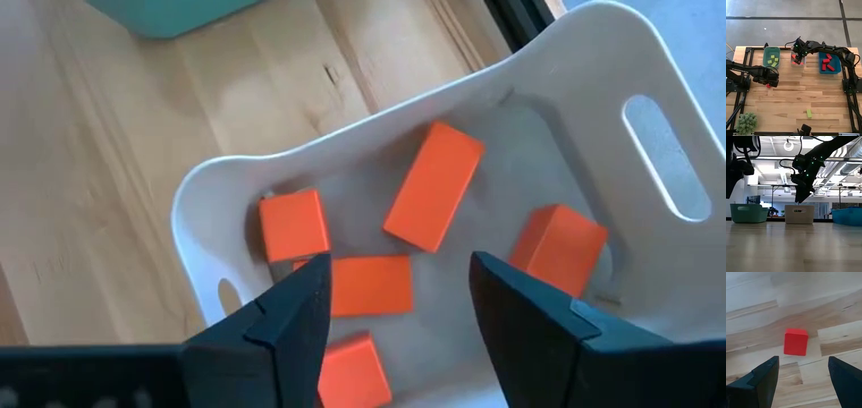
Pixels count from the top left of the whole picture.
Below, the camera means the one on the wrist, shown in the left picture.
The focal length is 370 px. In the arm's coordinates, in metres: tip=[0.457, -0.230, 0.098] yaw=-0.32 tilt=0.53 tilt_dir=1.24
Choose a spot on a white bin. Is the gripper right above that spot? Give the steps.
White bin: pixel (568, 102)
Spot straight below the gripper: (389, 267)
Offset right in the picture ≈ 0.095 m
Offset up in the picture ≈ 0.086 m
Picture right, in the arm's axes = (cos(yaw), sin(yaw)) = (cos(-0.32), sin(-0.32)) = (0.949, -0.315)
Picture up, in the arm's axes = (-sin(yaw), cos(yaw)) = (0.315, 0.949)
Move = offset right · picture right + offset up · picture up = 0.095 · (0.949, -0.315) + 0.086 · (0.315, 0.949) = (0.117, 0.052) m
Target = tip + move = (0.457, -0.230) + (0.117, 0.052) = (0.574, -0.178) m
Length of the move = √(0.117² + 0.052²) = 0.128 m
Lined up (within 0.02 m)? 0.128 ≥ 0.02, so no
